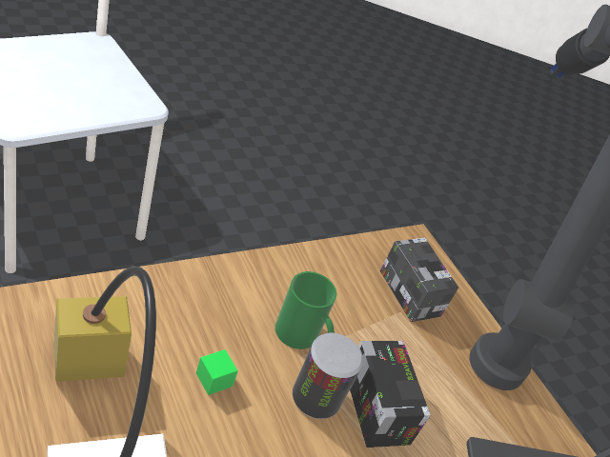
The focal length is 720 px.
If you measured from the camera, would the surface at (336, 277) or the surface at (355, 404) be closer?
The surface at (355, 404).
If you measured from the camera, would the surface at (345, 330) or the box seen at (388, 395) be closer?
The box seen at (388, 395).
If you measured from the camera, would the surface at (420, 218) or the mug seen at (303, 316) be closer?
The mug seen at (303, 316).
Compute the depth of the cube seen at (216, 371) in camera coordinates.
Approximately 99.2 cm.
I'd like the distance from the camera to the can seen at (327, 375).
Approximately 95.8 cm.
How far apart are the can seen at (327, 375) and the mug seen at (303, 316) in real space, point to point?
Approximately 12.5 cm.
Measure how far the box seen at (388, 395) and the surface at (396, 423) are from each other.
Approximately 3.8 cm.
